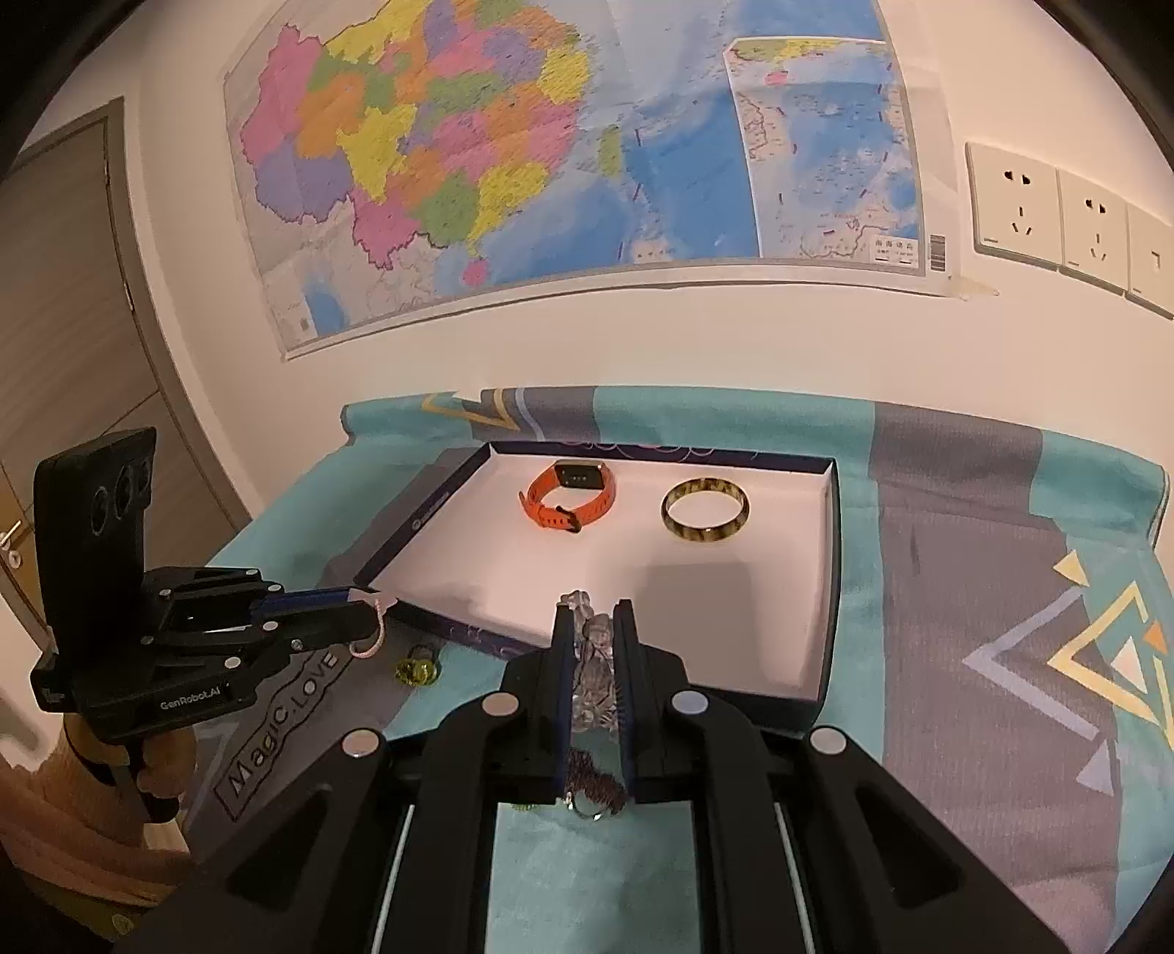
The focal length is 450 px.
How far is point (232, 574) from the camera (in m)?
0.17
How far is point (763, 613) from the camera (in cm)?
23.4
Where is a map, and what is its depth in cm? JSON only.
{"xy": [425, 153], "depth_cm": 33.1}
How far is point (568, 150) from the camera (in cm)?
29.1
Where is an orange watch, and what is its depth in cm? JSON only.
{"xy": [585, 475], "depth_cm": 35.3}
